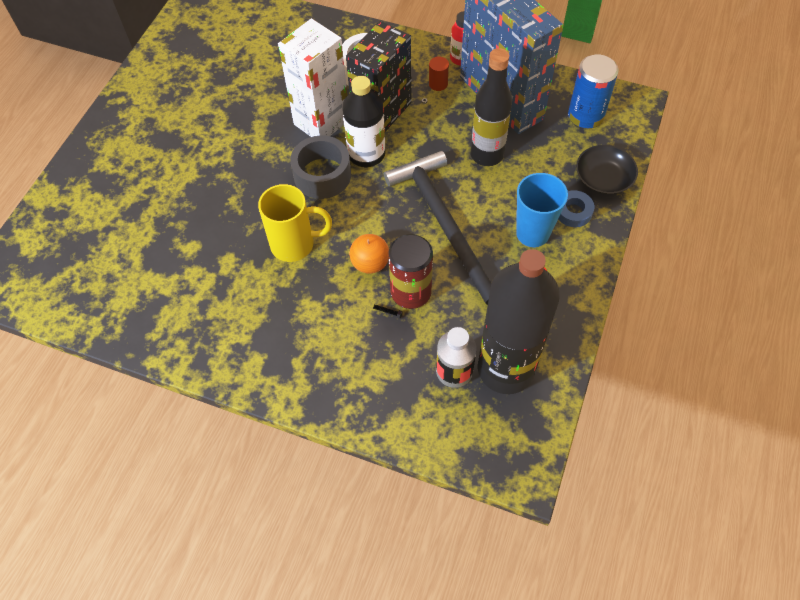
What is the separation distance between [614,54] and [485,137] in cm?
159.0

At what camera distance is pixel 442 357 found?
112.8 centimetres

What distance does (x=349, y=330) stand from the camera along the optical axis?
1244mm

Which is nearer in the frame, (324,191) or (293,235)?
(293,235)

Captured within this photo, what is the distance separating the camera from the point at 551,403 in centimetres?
117.9

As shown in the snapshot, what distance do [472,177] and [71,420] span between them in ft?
4.359

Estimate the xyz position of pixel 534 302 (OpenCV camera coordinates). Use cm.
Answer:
(16.5, 0.3, 96.8)

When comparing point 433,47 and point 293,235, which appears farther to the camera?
point 433,47

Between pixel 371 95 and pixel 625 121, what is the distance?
0.484 meters

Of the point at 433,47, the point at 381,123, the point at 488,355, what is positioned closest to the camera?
the point at 488,355

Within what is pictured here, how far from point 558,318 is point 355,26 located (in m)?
0.742

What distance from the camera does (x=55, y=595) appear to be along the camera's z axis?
6.146 ft

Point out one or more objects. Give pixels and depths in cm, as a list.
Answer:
- can (410, 271): 115.7 cm
- cup (539, 199): 129.3 cm

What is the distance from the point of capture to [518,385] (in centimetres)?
116.3

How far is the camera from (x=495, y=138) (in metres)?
1.334

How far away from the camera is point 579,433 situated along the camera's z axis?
2.046 meters

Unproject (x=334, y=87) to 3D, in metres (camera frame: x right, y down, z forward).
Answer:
(-0.112, -0.364, 1.354)

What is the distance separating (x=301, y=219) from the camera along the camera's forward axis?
122.9cm
